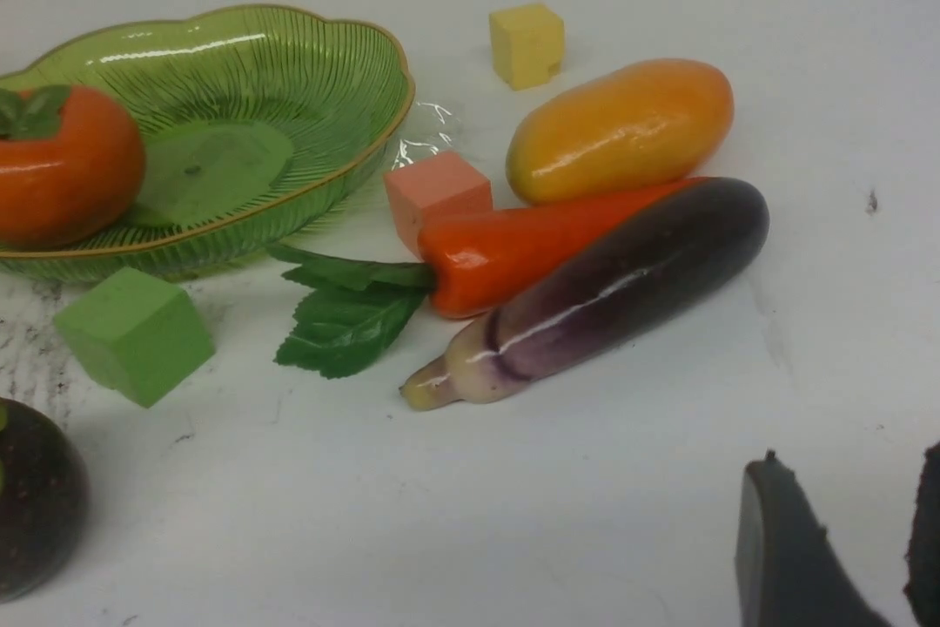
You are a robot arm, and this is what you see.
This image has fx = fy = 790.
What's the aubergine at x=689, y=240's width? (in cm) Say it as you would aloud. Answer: Four centimetres
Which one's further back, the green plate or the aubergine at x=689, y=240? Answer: The green plate
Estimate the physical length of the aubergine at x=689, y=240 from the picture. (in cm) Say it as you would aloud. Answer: Sixteen centimetres
